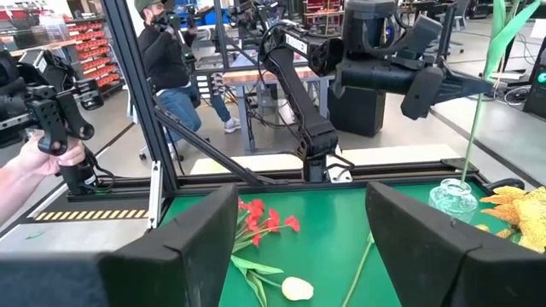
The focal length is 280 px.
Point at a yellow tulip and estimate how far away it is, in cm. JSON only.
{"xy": [296, 288], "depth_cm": 42.5}
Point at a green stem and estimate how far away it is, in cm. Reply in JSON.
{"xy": [260, 277], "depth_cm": 46.3}
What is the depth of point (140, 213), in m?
0.652
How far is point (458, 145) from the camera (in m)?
2.435
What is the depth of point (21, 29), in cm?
324.3
